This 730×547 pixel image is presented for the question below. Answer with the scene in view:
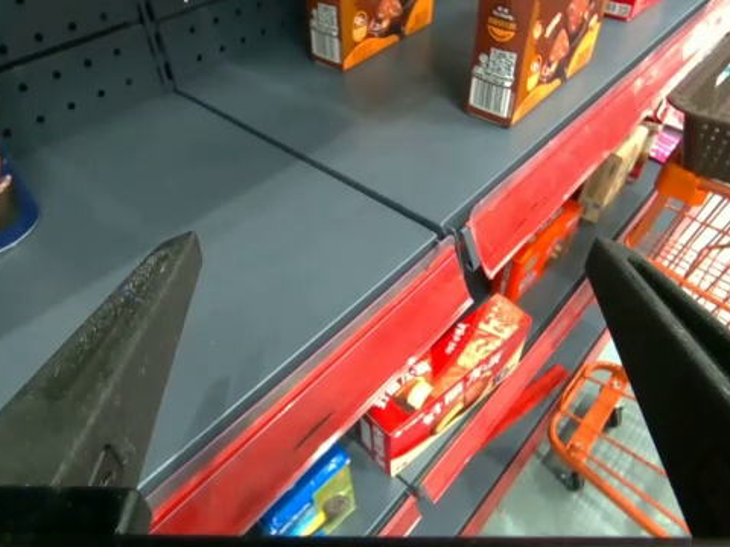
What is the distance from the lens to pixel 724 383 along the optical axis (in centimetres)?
8.3

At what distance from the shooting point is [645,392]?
0.101 m

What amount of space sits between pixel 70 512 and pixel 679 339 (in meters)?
0.101

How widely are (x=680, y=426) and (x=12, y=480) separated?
106 mm

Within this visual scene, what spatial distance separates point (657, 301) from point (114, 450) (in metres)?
0.105

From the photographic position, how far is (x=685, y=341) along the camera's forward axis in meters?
0.091

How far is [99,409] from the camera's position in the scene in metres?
0.075

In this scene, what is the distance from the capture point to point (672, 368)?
3.64 inches

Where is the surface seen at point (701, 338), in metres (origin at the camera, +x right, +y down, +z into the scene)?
(0.063, 0.012, 0.094)

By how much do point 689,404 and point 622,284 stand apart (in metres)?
0.031

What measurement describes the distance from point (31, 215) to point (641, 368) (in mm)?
331

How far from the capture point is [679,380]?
3.56 inches

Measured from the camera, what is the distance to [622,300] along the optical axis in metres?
0.111

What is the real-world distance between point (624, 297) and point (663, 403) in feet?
0.081

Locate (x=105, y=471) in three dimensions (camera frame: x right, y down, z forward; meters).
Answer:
(-0.041, 0.031, 0.077)

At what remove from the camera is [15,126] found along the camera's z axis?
329 mm

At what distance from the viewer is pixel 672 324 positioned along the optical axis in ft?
0.312

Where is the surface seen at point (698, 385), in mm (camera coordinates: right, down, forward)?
(57, 19, 85)
